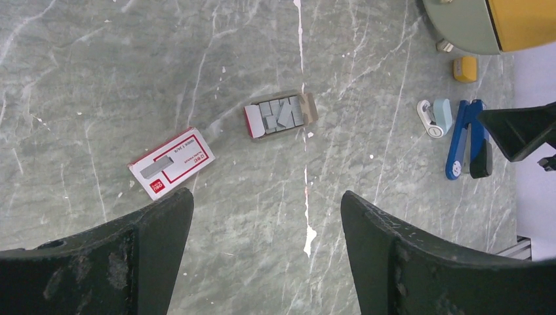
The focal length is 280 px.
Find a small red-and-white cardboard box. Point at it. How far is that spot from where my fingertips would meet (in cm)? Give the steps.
Where the fingertips would meet: at (265, 192), depth ≈ 14.9 cm
Small red-and-white cardboard box: at (182, 155), depth ≈ 26.1 cm
Ahead = object depth − fingertip depth = 26.1 − 14.9 = 11.2 cm
Right of the fingertips ≈ -8.1 cm
Down from the fingertips ≈ -2.1 cm
Distance = √(ahead² + right² + down²) = √(11.2² + (-8.1)² + (-2.1)²) = 14.0 cm
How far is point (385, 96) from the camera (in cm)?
42.3
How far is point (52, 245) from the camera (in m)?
0.074
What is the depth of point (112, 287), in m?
0.075
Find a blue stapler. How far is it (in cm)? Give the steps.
Position in the image: (468, 126)
Opposite edges: (468, 102), (468, 167)
Span in pixels = 167 − 102 = 65 px
Actual span ≈ 12.0 cm
Depth = focal length × actual span ÷ span in pixels = 280 × 12.0 ÷ 65 = 51.7 cm
